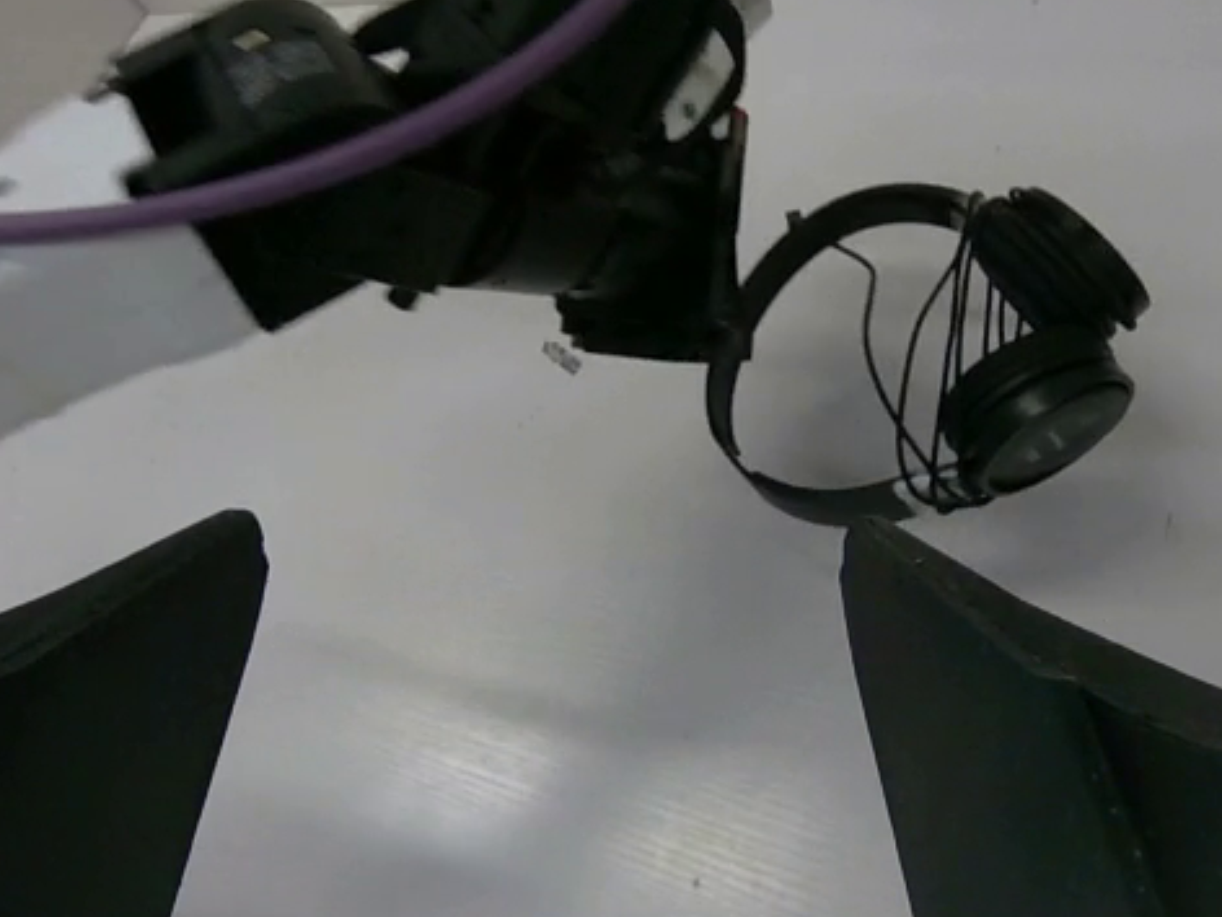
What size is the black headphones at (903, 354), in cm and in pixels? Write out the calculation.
Real size ≈ 14.6 cm
Endpoints: (715, 354), (1111, 354)
Apparent size = 1111 - 715 = 396 px
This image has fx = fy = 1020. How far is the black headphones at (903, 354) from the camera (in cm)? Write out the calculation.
Distance from the camera = focal length · real size / apparent size = 1020 · 14.6 / 396 = 37.6 cm
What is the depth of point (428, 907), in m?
0.459
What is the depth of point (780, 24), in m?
0.679
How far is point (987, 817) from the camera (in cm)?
9.5
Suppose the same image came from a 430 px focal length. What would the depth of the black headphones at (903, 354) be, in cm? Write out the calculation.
Distance from the camera = focal length · real size / apparent size = 430 · 14.6 / 396 = 15.9 cm
